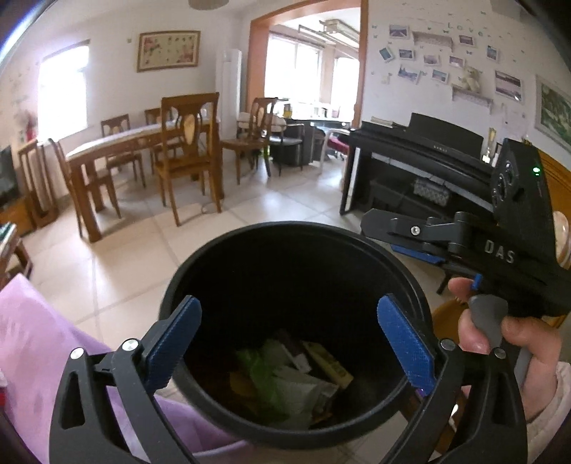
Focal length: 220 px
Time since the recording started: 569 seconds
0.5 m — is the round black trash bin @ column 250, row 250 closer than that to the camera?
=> yes
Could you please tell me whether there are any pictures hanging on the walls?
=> Yes, there are several.
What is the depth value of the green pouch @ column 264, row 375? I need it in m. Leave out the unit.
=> 0.29
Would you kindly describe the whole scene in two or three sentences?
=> A black gripper is positioned over a round black bin with some wrappers and other discarded items at the bottom, and a hand is visible at the right. Behind it is a bright room with a tiled floor, a wooden dining table with chairs, and a black piano against the right wall. A purple surface is partly visible at the lower left.
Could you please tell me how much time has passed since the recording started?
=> 569 seconds
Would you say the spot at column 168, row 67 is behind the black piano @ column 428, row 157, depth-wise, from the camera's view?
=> yes
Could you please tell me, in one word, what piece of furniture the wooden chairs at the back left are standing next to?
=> Table
